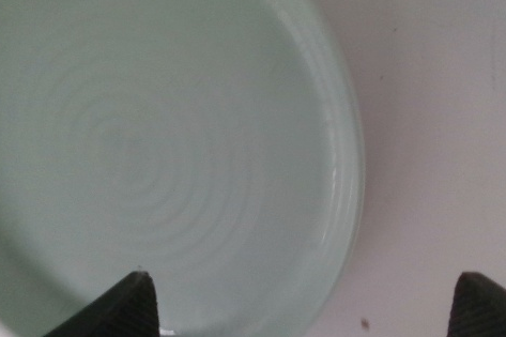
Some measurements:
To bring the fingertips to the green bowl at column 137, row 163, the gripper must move 2.6 inches left, 0.3 inches up and 3.8 inches forward.
